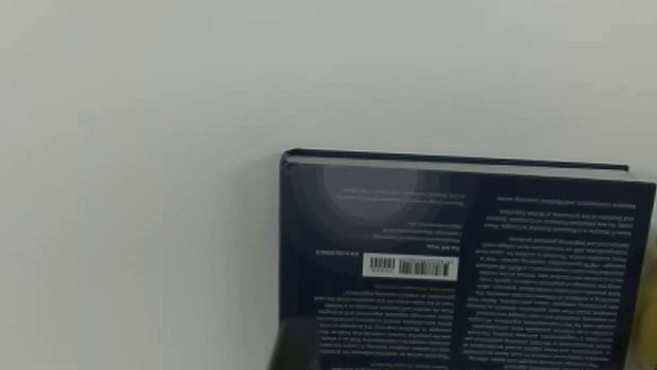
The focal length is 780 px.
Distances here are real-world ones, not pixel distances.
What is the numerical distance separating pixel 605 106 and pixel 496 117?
64 millimetres

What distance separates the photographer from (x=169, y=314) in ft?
1.637

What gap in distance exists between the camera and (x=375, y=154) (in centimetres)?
46.6

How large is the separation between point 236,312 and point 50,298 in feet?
0.386

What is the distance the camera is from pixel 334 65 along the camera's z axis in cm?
45.5

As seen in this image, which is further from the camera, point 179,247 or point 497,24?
point 179,247

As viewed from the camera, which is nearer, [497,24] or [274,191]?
[497,24]

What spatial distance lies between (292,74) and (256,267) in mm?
122

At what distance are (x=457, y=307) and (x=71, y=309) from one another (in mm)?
245

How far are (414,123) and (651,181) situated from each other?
149mm

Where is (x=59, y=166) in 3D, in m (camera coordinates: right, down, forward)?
(-0.160, -0.010, 0.481)

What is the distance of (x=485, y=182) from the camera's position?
42.5 cm

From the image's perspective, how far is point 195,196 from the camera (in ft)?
1.574

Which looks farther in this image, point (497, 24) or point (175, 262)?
point (175, 262)

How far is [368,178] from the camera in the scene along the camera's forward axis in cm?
42.9

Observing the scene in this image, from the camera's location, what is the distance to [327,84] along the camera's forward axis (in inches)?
18.03

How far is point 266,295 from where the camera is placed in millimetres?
492

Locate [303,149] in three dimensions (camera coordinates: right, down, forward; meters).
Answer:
(-0.014, -0.021, 0.469)

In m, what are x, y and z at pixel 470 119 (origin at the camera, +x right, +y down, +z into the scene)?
(0.084, -0.038, 0.458)

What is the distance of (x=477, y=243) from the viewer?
1.422 feet

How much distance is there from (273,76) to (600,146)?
19.8cm
